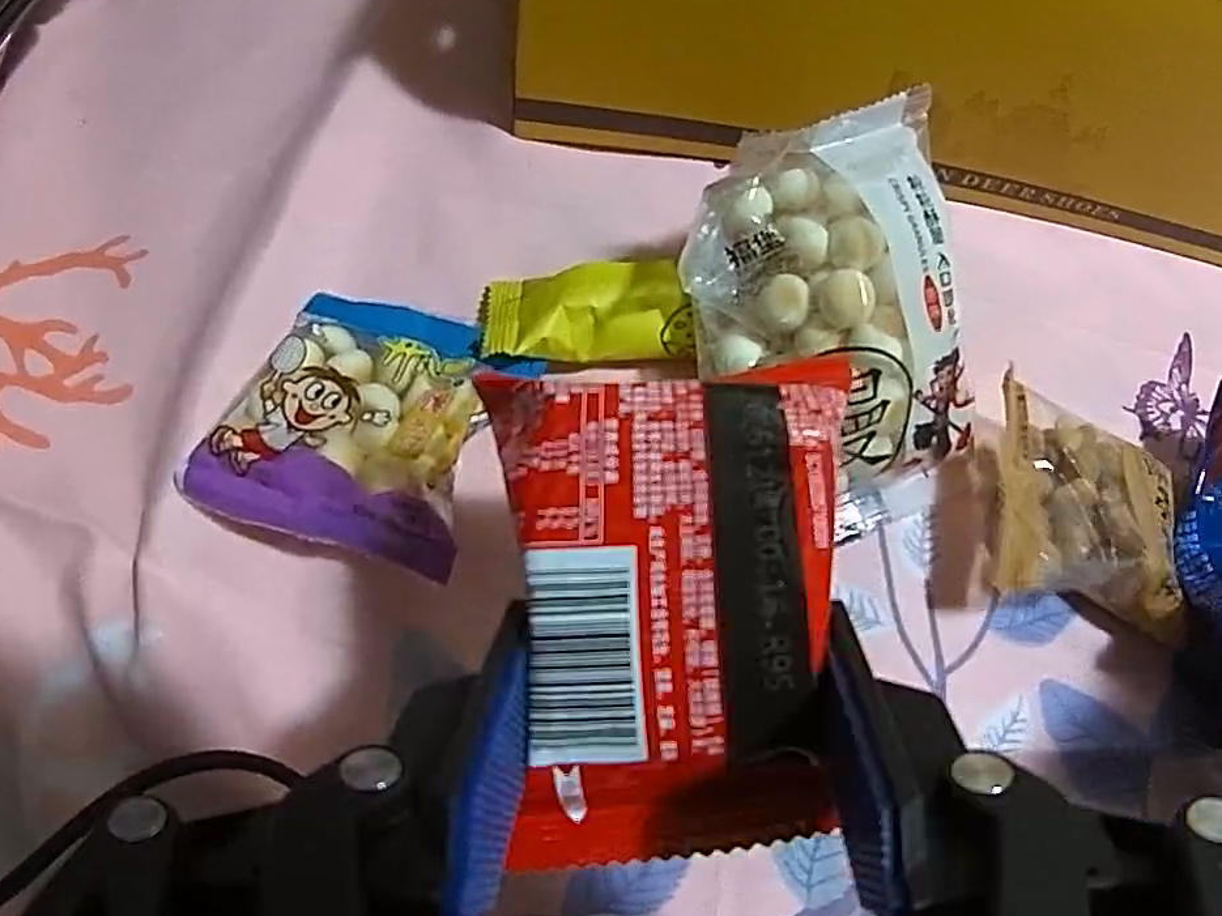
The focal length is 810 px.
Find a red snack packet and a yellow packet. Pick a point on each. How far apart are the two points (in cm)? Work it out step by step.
Red snack packet: pixel (668, 507), depth ≈ 11.2 cm
Yellow packet: pixel (595, 312), depth ≈ 20.5 cm
Gap across the image ≈ 4.4 cm
Depth gap = 20.5 - 11.2 = 9.3 cm
Total distance = sqrt(gap across the image^2 + depth gap^2) = sqrt(4.4^2 + 9.3^2) = 10.3 cm
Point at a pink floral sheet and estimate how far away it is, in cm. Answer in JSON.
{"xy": [109, 294], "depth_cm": 20.2}
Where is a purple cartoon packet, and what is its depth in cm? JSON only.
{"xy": [341, 442], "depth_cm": 17.2}
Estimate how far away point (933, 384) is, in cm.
19.7
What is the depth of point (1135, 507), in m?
0.199
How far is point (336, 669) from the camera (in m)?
0.168
